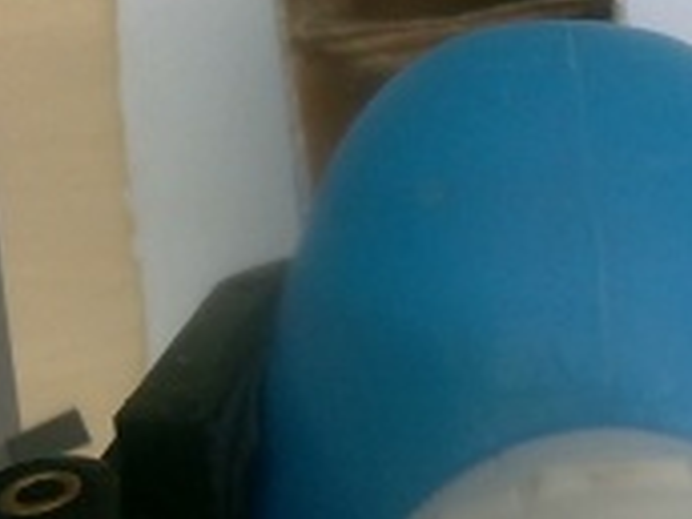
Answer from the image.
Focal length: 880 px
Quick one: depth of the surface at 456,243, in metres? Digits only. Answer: 0.079
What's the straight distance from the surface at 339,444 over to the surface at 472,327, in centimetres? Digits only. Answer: 1.6
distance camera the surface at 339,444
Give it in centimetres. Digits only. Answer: 7.8
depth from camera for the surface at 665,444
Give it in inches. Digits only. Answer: 2.6
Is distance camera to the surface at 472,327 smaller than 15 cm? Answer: yes
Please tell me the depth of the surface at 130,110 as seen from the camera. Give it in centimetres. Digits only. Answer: 47.1
